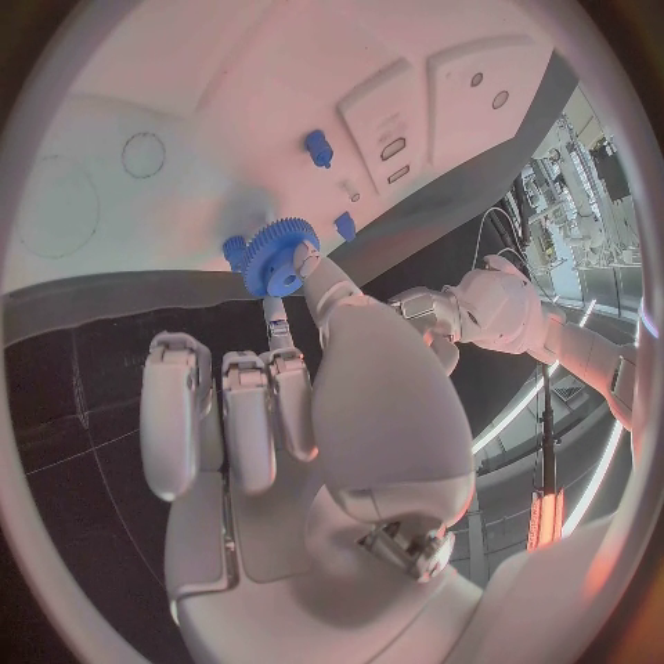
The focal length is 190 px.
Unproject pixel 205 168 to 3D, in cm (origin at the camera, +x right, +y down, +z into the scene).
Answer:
(-7.0, -7.6, 8.0)

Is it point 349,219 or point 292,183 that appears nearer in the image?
point 292,183

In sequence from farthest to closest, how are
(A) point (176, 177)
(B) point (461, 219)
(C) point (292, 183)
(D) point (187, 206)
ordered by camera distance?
(B) point (461, 219), (C) point (292, 183), (D) point (187, 206), (A) point (176, 177)

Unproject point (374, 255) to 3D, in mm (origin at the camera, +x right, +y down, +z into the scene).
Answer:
(107, -134, 387)

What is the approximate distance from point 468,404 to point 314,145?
1199 mm

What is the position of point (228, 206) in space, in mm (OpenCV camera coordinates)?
(-71, -74, 116)

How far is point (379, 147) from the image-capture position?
119 mm

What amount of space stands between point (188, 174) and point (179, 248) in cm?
5.9

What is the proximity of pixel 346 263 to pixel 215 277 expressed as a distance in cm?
24.6

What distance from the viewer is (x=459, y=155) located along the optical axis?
150mm

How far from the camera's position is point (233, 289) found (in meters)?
0.222

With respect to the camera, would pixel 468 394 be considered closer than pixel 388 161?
No

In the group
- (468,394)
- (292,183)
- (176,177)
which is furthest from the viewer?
(468,394)

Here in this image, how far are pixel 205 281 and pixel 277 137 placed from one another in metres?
0.141

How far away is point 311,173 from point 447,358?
21.2cm

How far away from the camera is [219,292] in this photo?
0.208 meters

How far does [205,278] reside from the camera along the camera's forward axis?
171mm

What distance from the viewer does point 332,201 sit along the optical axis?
172mm

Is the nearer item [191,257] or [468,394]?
[191,257]

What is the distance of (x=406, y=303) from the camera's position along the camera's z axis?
222 millimetres

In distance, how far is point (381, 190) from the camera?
175 millimetres

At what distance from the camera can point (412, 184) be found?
0.615 ft

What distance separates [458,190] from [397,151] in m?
0.208
